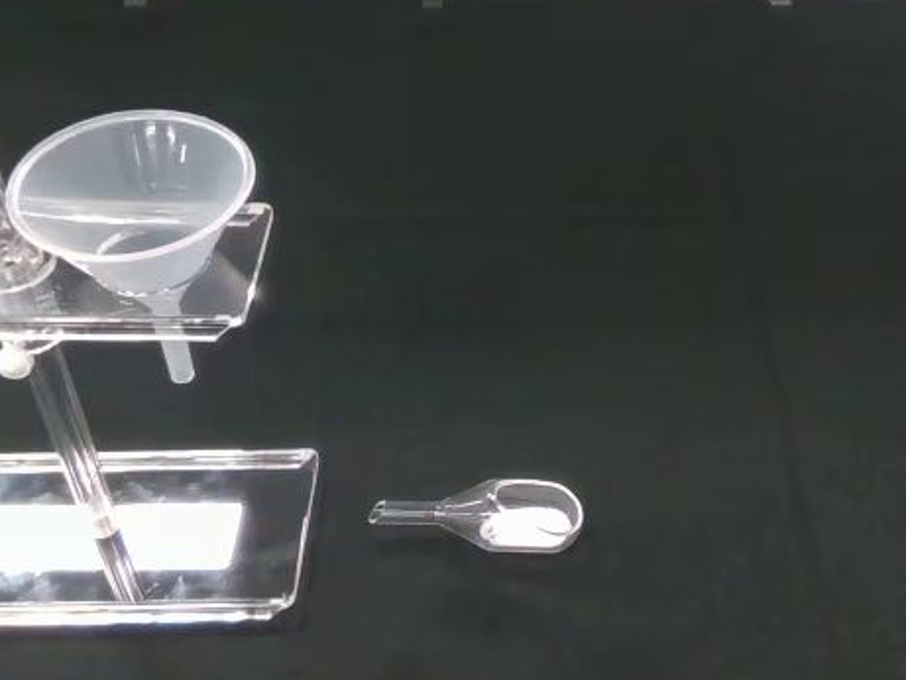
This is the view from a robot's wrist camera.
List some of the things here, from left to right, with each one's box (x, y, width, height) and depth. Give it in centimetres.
1. white round plastic part: [6, 110, 249, 185]; 48.8 cm
2. clear plastic scoop: [369, 480, 215, 74]; 60.2 cm

